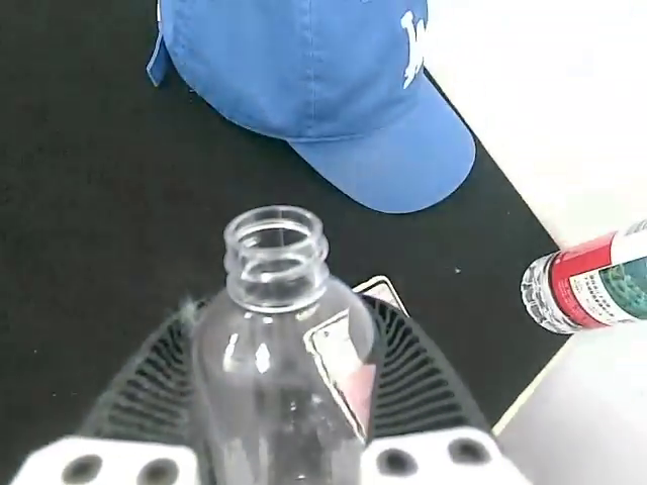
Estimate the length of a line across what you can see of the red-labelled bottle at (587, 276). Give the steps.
Actual size ≈ 5.5 cm
Endpoints: (581, 245), (597, 327)
Size in pixels = √((597 - 581)² + (327 - 245)²) = 84 px
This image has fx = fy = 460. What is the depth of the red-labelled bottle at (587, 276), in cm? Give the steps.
Depth = focal length × actual size / size in pixels = 460 × 5.5 / 84 = 30.1 cm
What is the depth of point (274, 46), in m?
0.27
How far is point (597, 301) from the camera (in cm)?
28.8
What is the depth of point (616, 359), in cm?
37.2
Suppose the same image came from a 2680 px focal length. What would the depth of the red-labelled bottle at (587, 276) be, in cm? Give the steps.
Depth = focal length × actual size / size in pixels = 2680 × 5.5 / 84 = 175.5 cm
